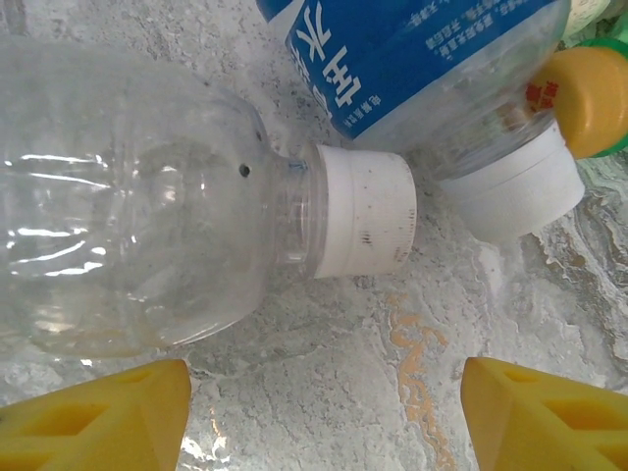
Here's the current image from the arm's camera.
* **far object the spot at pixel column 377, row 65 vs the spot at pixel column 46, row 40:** The spot at pixel column 46, row 40.
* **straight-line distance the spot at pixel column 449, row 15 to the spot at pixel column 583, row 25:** 8.2 cm.
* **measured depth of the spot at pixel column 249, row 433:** 12.0 cm.
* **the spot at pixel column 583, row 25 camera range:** 11.9 cm.
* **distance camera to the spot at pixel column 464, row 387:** 9.2 cm.
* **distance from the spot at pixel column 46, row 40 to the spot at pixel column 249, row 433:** 13.2 cm.
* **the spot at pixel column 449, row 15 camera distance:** 6.8 cm.
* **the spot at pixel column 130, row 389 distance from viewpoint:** 7.4 cm.
